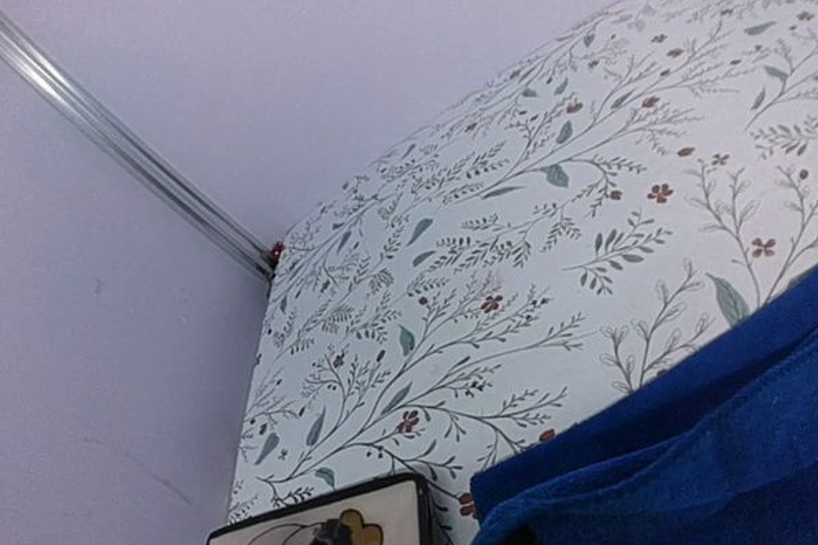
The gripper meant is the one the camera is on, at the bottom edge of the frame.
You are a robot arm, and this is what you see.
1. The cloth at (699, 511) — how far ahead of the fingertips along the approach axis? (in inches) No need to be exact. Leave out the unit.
1
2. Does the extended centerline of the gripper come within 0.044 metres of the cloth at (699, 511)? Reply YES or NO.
NO.
